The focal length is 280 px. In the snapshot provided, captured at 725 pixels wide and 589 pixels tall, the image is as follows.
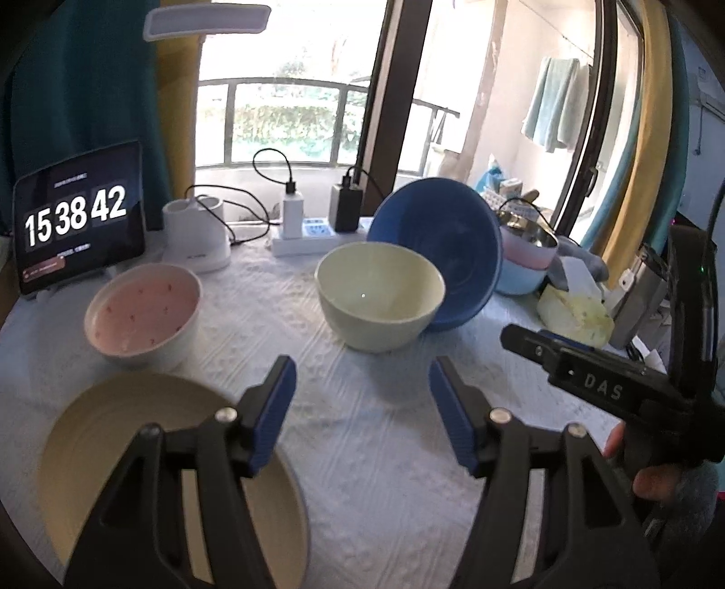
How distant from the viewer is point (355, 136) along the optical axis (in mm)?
1797

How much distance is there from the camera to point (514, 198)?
1.362 ft

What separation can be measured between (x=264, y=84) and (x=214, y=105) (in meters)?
0.35

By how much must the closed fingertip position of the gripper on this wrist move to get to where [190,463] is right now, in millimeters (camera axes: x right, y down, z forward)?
(-52, 19, -69)

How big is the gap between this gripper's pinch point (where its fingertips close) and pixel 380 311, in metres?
0.17

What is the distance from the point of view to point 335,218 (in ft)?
1.29

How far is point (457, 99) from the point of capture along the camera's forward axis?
180.9cm

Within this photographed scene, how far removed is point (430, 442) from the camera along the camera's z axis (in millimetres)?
194

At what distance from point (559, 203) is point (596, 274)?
676 mm

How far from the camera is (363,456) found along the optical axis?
0.588 ft

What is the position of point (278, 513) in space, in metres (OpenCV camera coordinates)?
(-0.052, 0.141, 0.129)

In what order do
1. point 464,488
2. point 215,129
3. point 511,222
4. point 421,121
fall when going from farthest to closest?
point 421,121, point 215,129, point 511,222, point 464,488

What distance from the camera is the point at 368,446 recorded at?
186 millimetres

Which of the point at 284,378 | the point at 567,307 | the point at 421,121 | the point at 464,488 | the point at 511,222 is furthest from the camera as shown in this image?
the point at 421,121

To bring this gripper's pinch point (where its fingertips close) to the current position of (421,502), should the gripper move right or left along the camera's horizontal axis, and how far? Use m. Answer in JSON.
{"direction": "right", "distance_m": 0.044}

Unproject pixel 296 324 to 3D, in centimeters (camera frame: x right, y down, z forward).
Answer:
(-6.5, 3.3, 27.8)

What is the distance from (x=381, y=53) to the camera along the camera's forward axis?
388mm

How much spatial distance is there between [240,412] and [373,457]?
140 millimetres

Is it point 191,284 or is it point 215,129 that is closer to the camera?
point 191,284

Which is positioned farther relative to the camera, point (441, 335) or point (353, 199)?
point (353, 199)

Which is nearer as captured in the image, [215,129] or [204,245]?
[204,245]

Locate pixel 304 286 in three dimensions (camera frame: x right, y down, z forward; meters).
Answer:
(-0.068, -0.007, 0.332)

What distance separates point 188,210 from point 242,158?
1.66 metres

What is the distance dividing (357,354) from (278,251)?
0.644ft

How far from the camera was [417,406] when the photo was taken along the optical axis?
0.22m

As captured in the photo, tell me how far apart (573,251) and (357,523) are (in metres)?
0.55

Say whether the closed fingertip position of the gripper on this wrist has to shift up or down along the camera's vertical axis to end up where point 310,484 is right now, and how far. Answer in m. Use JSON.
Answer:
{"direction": "down", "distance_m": 0.097}
